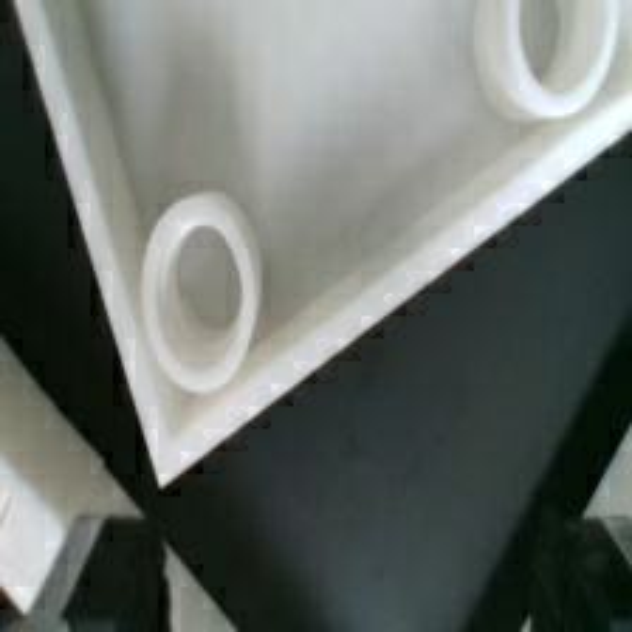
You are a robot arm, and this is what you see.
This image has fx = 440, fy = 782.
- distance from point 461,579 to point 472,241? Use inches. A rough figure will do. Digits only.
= 3
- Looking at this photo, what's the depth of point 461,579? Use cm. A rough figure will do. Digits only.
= 17
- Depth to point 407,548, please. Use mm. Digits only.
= 172
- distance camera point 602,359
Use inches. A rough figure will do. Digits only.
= 7
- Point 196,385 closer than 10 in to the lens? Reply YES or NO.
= YES.
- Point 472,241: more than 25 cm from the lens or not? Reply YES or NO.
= NO.
